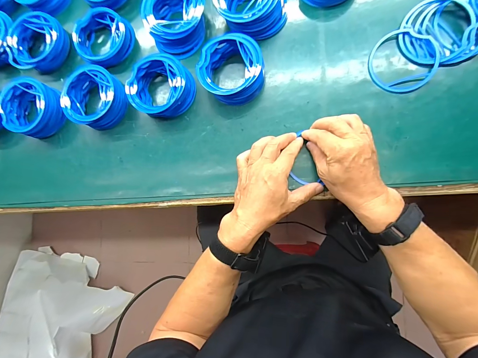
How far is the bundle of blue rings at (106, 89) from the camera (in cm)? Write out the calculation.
Opposite edges: (60, 100), (128, 100)
Real span ≈ 11.9 cm
Span in pixels = 128 − 60 = 68 px
Focal length ≈ 230 px
Distance = focal length × real span ÷ span in pixels = 230 × 11.9 ÷ 68 = 40.2 cm
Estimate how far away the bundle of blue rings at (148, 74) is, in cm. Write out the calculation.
Opposite edges: (125, 85), (195, 85)
Real span ≈ 11.9 cm
Span in pixels = 195 − 125 = 70 px
Distance = focal length × real span ÷ span in pixels = 230 × 11.9 ÷ 70 = 39.1 cm
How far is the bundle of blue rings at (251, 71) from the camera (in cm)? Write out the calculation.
Opposite edges: (230, 33), (230, 105)
Real span ≈ 11.6 cm
Span in pixels = 105 − 33 = 72 px
Distance = focal length × real span ÷ span in pixels = 230 × 11.6 ÷ 72 = 37.1 cm
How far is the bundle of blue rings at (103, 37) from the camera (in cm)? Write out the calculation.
Opposite edges: (72, 37), (135, 37)
Real span ≈ 11.4 cm
Span in pixels = 135 − 72 = 63 px
Distance = focal length × real span ÷ span in pixels = 230 × 11.4 ÷ 63 = 41.6 cm
